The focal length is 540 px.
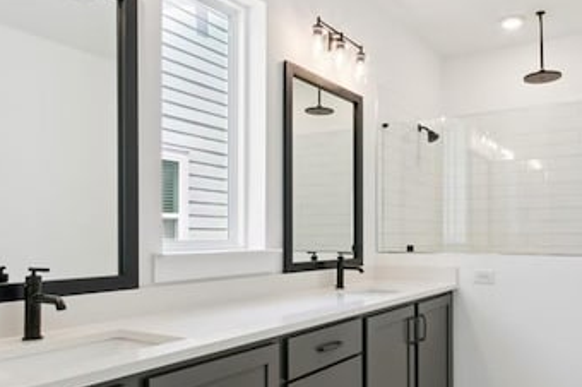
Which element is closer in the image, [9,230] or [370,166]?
[9,230]

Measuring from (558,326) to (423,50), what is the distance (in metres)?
2.42

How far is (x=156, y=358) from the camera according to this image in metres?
1.35

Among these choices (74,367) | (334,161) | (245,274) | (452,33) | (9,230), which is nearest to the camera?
(74,367)

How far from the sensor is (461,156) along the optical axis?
3378 millimetres

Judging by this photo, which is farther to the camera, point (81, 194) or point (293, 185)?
point (293, 185)

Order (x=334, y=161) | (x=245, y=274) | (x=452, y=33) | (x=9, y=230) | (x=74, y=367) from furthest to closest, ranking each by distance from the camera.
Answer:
(x=452, y=33)
(x=334, y=161)
(x=245, y=274)
(x=9, y=230)
(x=74, y=367)

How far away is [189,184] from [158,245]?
370mm

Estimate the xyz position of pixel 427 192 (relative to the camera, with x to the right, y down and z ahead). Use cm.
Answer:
(91, 0, 346)

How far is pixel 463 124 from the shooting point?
340 cm

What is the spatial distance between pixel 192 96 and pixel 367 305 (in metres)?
1.16

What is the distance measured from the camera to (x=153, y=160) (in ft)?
7.02

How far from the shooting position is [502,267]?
9.39 ft

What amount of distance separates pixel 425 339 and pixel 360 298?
0.49 m

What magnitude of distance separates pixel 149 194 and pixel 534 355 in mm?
2124

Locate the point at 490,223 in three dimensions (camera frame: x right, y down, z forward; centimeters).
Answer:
(122, 18, 312)

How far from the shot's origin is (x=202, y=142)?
247cm

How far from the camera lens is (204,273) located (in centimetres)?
225

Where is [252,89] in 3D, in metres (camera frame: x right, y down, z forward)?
(-0.17, -0.49, 2.69)

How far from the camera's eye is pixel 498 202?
10.3 feet

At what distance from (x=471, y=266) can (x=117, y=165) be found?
6.49 feet

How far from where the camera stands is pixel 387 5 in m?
3.59

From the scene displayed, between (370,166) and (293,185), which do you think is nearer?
(293,185)
